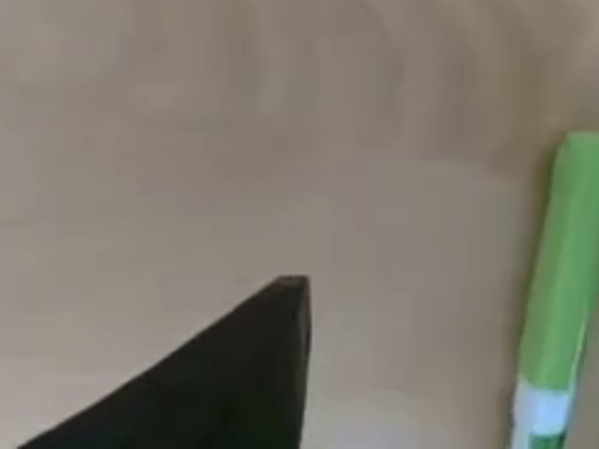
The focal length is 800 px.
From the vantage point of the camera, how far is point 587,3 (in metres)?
0.141

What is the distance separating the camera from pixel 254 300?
0.096 meters

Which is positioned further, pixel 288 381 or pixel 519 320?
pixel 519 320

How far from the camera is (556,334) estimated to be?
6.72 inches

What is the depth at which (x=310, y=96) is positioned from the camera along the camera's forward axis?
0.140 metres

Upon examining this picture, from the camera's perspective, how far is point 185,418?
0.068m

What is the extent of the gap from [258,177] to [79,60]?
0.037m

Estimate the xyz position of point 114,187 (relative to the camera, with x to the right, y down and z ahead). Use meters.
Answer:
(-0.032, -0.007, 0.142)

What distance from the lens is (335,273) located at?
160 mm

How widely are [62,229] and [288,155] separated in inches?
1.63

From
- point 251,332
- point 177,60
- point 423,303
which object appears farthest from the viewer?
point 423,303

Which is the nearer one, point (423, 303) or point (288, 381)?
point (288, 381)

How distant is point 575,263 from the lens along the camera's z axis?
0.531 feet

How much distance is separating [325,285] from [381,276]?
0.039 feet

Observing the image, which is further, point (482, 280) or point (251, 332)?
point (482, 280)

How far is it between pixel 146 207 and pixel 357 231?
4.0 cm

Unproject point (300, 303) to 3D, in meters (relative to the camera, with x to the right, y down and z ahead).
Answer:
(0.000, 0.009, 0.097)

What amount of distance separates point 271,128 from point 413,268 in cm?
4.4

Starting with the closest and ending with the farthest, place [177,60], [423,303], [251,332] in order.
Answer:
[251,332], [177,60], [423,303]

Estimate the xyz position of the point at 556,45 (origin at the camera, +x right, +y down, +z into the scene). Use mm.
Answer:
(48, -34, 144)

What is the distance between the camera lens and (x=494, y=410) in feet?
0.620

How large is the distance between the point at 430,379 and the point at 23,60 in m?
0.108

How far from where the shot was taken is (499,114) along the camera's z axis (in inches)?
5.86
